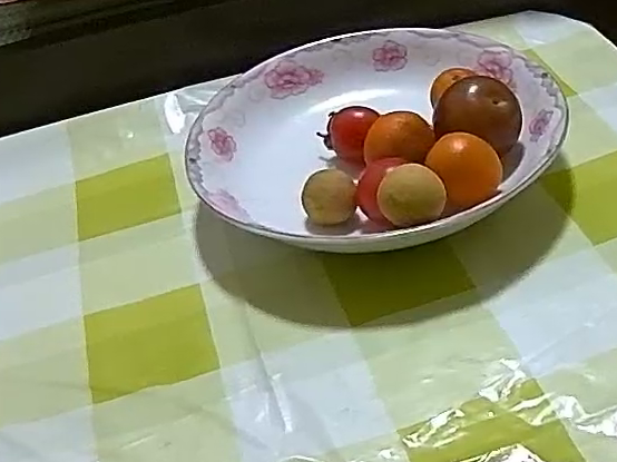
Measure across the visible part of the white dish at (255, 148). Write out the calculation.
True size ≈ 18.0 cm
Opposite edges: (185, 160), (567, 121)
Apparent size = sqrt((567 - 185)^2 + (160 - 121)^2) = 384 px
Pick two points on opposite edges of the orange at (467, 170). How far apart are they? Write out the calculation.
True size ≈ 3.2 cm
Opposite edges: (450, 133), (481, 201)
Apparent size = sqrt((481 - 450)^2 + (201 - 133)^2) = 75 px
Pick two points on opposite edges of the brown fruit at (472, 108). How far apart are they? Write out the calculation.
True size ≈ 3.9 cm
Opposite edges: (440, 99), (522, 123)
Apparent size = sqrt((522 - 440)^2 + (123 - 99)^2) = 85 px
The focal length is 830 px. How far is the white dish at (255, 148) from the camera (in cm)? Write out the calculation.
Distance from the camera = focal length * true size / apparent size = 830 * 18.0 / 384 = 38.9 cm
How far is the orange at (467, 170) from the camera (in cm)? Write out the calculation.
Distance from the camera = focal length * true size / apparent size = 830 * 3.2 / 75 = 35.4 cm
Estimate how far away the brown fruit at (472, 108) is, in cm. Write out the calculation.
Distance from the camera = focal length * true size / apparent size = 830 * 3.9 / 85 = 38.1 cm
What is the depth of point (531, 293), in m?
0.334
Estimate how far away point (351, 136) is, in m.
0.392
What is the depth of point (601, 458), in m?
0.270
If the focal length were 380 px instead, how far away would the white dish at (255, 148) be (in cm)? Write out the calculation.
Distance from the camera = focal length * true size / apparent size = 380 * 18.0 / 384 = 17.8 cm
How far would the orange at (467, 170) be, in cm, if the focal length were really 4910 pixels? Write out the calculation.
Distance from the camera = focal length * true size / apparent size = 4910 * 3.2 / 75 = 209.5 cm
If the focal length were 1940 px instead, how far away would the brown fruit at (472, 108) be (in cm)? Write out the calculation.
Distance from the camera = focal length * true size / apparent size = 1940 * 3.9 / 85 = 89.0 cm
